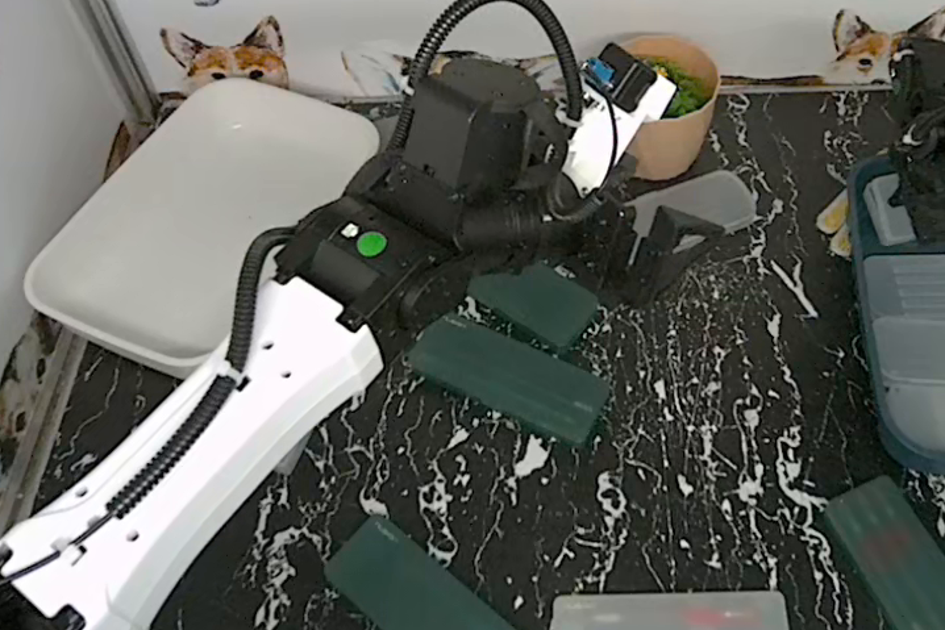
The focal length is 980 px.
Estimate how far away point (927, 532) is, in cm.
86.6
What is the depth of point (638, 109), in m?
0.611
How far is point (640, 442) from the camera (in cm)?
94.9
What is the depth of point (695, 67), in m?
1.142
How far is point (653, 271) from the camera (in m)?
0.636
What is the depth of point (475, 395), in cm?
96.9
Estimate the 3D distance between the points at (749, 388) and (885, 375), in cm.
13.1
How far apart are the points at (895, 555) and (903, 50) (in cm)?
44.4
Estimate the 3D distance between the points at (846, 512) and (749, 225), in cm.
34.1
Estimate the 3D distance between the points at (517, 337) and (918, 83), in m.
0.462
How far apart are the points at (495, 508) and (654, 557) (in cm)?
15.1
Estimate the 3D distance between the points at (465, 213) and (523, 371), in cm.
48.5
